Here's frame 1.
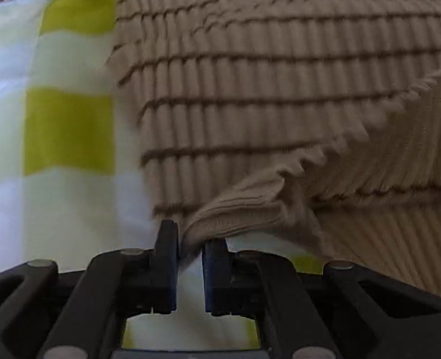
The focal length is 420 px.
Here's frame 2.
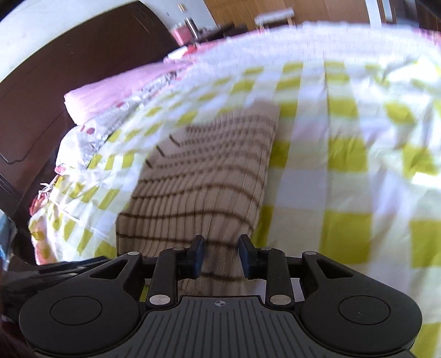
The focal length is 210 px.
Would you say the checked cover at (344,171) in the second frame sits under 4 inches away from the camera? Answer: No.
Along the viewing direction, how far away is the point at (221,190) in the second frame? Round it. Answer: 7 inches.
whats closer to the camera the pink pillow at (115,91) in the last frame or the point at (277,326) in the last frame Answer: The point at (277,326) in the last frame.
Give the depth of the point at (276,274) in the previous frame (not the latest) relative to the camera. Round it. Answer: 4 inches.
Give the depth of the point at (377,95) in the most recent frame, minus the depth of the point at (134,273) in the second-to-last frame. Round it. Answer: 6 inches.
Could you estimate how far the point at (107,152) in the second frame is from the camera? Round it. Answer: 23 inches.
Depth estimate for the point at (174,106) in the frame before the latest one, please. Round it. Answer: 9 inches.
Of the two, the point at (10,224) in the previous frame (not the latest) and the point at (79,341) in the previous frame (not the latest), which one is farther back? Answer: The point at (10,224) in the previous frame (not the latest).
